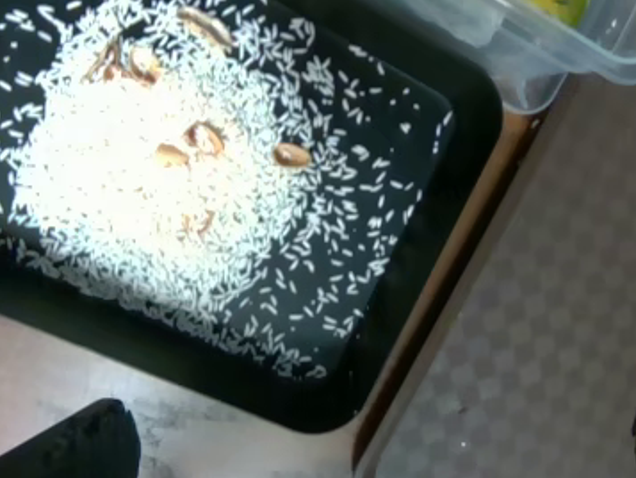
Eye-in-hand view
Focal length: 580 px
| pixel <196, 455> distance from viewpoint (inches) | 12.2 |
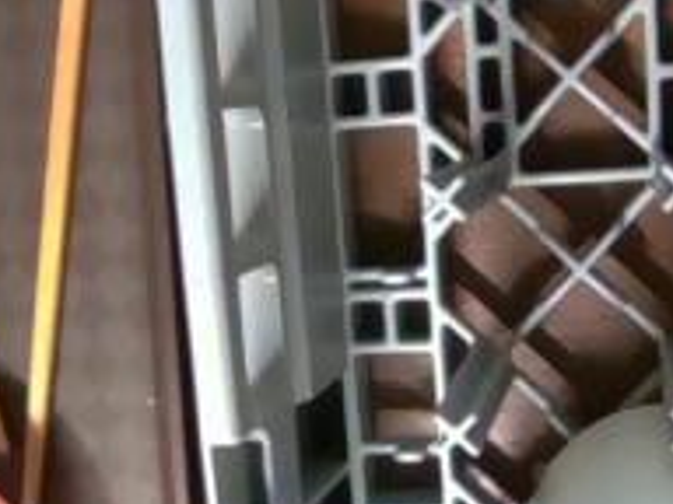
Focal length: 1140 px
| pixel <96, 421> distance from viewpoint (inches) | 15.1 |
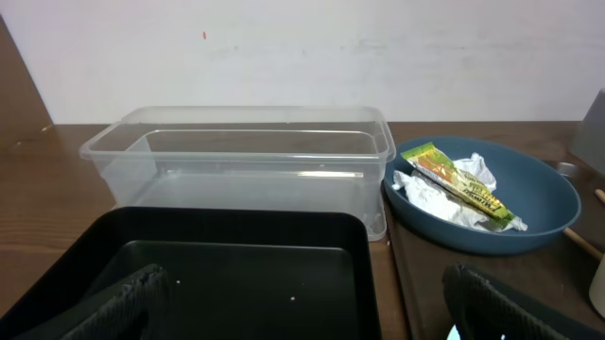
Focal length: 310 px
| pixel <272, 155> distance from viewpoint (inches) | 11.4 |
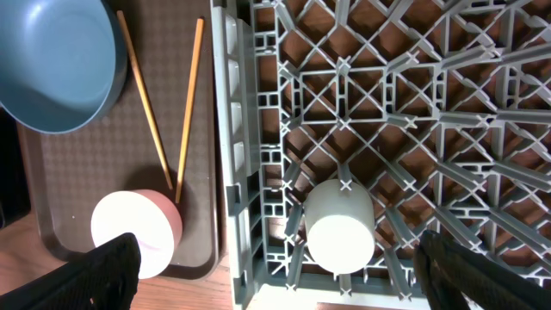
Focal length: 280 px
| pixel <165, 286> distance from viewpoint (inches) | 16.6 |
